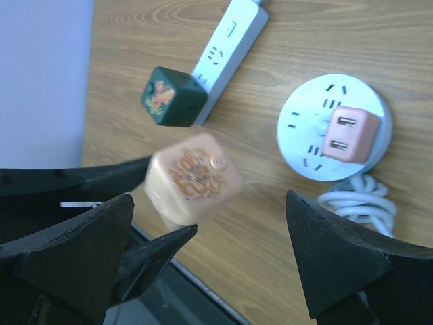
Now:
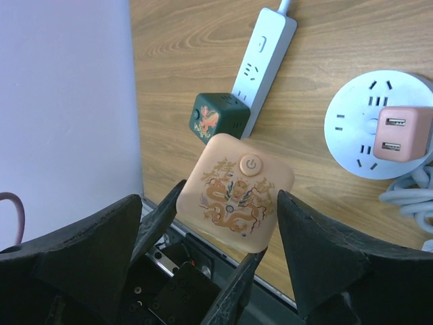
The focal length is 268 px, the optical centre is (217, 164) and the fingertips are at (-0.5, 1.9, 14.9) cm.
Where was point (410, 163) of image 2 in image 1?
[352, 166]
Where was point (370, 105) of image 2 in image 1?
[324, 107]
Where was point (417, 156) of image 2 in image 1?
[359, 159]
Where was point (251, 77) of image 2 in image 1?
[214, 61]
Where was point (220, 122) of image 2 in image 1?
[175, 100]
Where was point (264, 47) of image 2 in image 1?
[232, 32]
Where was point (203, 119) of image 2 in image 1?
[157, 94]
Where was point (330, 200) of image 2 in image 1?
[272, 198]
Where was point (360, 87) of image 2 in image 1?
[318, 88]
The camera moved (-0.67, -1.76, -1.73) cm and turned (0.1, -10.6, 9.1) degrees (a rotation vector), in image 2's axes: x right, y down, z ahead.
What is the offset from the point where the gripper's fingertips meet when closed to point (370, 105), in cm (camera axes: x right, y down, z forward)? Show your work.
Same point in image 1: (324, 107)
Lens distortion: small
Corrected for the turn = (324, 107) rotated by (-0.1, 10.6, -9.1) degrees = (375, 80)
Disparity in y = 80 - 105 = -25 px
Pixels from centre = 80 - 164 = -84 px
Depth = (focal length * move down - pixels from centre * move ahead) / disparity = (268 * (-1.76) - (-84) * (-1.73)) / (-25) = (-471.68 - 145.32) / (-25) = -617 / (-25) = 24.7 cm
Right of the camera = (x - centre x) * depth / focal length = (370 - 217) * 24.7 / 268 = 14.1 cm
Down from the camera = (y - centre y) * depth / focal length = (105 - 164) * 24.7 / 268 = -5.4 cm
Offset = (right, down, depth) - fingertips = (14.1, -5.4, 24.7) - (-0.5, 1.9, 14.9) = (14.6, -7.3, 9.8) cm
Between the fingers? no
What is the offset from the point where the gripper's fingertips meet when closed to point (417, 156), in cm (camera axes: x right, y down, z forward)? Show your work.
Same point in image 1: (359, 159)
Lens distortion: small
Corrected for the turn = (359, 159) rotated by (-0.1, 10.6, -9.1) degrees = (427, 129)
Disparity in y = 129 - 156 = -27 px
Pixels from centre = 129 - 164 = -35 px
Depth = (focal length * move down - pixels from centre * move ahead) / disparity = (268 * (-1.76) - (-35) * (-1.73)) / (-27) = (-471.68 - 60.55) / (-27) = -532.23 / (-27) = 19.7 cm
Right of the camera ≈ 14.9 cm
Down from the camera ≈ -0.6 cm
Offset = (right, down, depth) - fingertips = (14.9, -0.6, 19.7) - (-0.5, 1.9, 14.9) = (15.4, -2.5, 4.8) cm
Between the fingers? no
